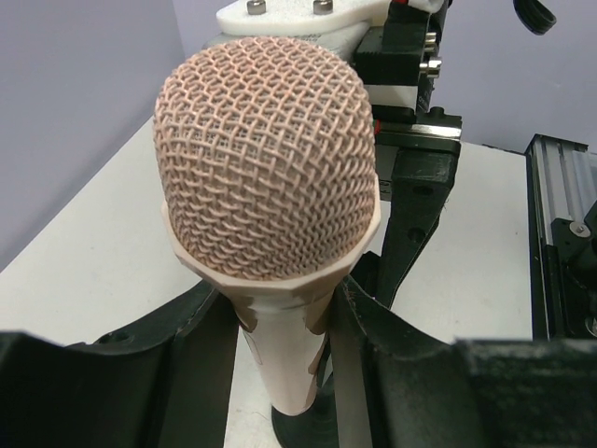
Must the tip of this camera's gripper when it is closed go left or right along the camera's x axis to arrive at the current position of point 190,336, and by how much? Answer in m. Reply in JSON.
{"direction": "left", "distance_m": 0.018}

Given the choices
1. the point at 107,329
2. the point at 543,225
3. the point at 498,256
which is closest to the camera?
the point at 107,329

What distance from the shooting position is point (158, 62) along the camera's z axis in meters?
0.719

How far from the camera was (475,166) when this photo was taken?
25.46 inches

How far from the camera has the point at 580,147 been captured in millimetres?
678

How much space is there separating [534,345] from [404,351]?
3.4cm

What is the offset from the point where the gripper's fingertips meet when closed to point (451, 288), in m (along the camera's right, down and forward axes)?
(0.216, 0.066, 0.350)

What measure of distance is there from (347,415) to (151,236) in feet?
1.683

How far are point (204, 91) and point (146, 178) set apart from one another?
601 mm

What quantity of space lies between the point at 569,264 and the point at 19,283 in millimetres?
761

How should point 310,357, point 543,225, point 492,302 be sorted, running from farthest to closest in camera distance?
point 543,225 > point 492,302 > point 310,357

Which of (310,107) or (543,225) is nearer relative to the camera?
(310,107)

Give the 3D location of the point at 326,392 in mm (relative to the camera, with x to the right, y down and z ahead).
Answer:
(33, 178, 395)

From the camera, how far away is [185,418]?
0.250 feet

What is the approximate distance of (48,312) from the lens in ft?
1.538

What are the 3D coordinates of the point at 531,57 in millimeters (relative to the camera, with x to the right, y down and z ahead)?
(383, -279, 592)

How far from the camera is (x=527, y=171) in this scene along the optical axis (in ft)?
2.114

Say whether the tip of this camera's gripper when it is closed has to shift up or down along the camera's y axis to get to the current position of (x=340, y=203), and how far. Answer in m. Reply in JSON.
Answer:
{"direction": "up", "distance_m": 0.022}

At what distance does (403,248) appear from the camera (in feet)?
0.570

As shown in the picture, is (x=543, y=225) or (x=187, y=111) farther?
(x=543, y=225)

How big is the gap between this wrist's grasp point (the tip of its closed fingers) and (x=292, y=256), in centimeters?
7.8

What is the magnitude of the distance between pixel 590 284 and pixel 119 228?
2.198ft

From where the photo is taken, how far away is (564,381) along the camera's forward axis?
31 mm

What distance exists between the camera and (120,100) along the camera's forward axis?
0.652 m

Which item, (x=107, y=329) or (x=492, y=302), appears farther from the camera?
(x=492, y=302)

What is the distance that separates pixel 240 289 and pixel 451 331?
45.4cm

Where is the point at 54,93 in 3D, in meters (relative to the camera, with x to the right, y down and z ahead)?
(-0.348, -0.193, 0.521)
